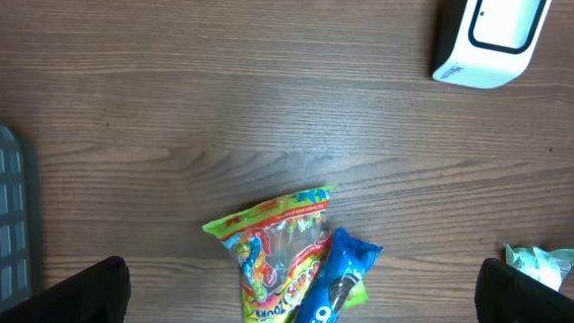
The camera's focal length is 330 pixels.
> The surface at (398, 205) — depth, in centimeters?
About 39.7 cm.
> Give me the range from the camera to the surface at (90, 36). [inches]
About 14.9 in.
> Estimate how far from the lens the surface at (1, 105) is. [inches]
About 14.5 in.
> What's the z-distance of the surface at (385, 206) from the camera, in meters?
About 0.396 m.
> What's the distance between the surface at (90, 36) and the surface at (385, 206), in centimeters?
About 39.4 cm.
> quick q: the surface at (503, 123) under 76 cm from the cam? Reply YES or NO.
YES.
